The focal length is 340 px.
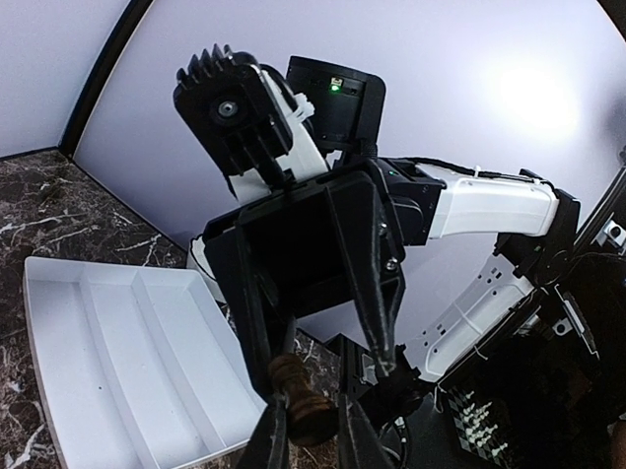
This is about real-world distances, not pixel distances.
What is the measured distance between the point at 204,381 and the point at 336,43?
22.18 inches

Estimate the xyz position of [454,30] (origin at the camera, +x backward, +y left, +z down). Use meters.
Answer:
(-0.497, -0.258, -0.368)

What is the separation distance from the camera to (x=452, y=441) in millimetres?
577

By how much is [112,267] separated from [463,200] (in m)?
0.41

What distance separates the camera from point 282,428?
0.244ft

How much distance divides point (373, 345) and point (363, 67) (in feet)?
1.78

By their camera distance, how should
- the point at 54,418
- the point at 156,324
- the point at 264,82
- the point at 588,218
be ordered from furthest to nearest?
the point at 588,218 > the point at 156,324 > the point at 54,418 > the point at 264,82

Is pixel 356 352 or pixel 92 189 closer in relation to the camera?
pixel 92 189

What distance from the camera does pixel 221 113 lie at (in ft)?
0.41

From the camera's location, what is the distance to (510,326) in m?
0.67

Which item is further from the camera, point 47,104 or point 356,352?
point 356,352

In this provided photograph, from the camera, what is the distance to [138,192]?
2.056ft

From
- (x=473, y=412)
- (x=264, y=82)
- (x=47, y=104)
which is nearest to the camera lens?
(x=264, y=82)

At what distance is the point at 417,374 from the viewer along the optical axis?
16.60 inches

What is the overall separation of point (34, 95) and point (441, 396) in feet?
3.48

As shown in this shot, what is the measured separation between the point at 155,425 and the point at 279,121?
0.32 meters

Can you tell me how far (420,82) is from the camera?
21.11 inches

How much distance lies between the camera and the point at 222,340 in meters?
0.45

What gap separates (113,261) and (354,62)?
50.6 centimetres

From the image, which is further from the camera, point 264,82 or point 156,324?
point 156,324

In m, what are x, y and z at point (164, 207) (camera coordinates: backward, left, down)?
(-0.632, 0.298, -0.055)

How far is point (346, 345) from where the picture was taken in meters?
0.68

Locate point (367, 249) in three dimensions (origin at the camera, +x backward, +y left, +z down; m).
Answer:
(-0.129, -0.021, 0.006)
